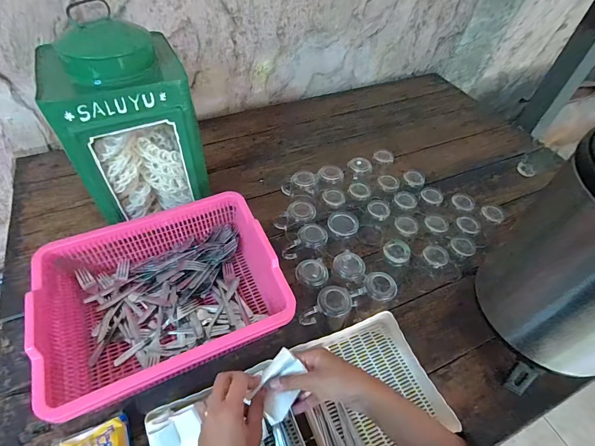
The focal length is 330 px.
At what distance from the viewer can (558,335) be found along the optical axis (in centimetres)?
50.8

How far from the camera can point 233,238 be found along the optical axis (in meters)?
0.718

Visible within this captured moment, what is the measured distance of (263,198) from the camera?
0.874m

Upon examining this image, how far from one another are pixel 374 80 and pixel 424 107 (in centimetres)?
25.3

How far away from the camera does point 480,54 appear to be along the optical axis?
1390 millimetres

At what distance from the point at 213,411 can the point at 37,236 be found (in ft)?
2.185

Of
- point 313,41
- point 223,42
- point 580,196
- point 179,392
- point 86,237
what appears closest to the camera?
point 580,196

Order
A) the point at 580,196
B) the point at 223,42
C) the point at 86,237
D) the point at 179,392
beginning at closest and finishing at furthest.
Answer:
the point at 580,196 < the point at 179,392 < the point at 86,237 < the point at 223,42

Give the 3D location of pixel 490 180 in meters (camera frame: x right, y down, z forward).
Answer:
(0.552, -0.122, 0.957)

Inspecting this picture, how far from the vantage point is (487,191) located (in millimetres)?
952

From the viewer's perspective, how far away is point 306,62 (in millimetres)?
1123

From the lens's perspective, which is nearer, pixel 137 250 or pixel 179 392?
pixel 179 392

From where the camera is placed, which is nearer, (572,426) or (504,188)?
(504,188)

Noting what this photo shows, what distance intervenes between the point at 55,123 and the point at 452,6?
1289 millimetres

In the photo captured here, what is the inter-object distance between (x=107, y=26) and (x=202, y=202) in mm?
350

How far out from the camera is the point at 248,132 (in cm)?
102.4

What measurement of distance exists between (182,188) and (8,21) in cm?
52.9

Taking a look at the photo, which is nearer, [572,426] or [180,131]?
[180,131]

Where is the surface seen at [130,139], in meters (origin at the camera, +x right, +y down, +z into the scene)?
(-0.315, -0.158, 0.633)

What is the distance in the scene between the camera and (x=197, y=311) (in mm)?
631

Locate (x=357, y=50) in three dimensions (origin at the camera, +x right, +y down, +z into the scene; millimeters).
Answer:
(210, -609, 1178)

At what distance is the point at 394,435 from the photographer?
36.7cm

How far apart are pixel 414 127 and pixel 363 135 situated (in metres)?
0.191
